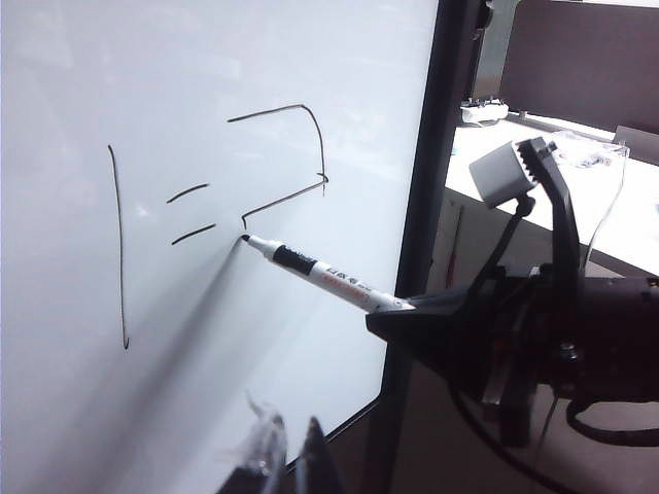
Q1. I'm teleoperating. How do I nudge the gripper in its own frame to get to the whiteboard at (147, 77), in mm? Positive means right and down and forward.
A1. [-90, -39, 186]

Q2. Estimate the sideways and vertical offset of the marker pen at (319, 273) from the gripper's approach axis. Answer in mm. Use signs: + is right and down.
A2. [-4, 75]

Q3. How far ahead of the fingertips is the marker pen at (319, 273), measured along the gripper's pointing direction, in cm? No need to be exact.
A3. 18

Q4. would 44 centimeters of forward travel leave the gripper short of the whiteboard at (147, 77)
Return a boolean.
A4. false

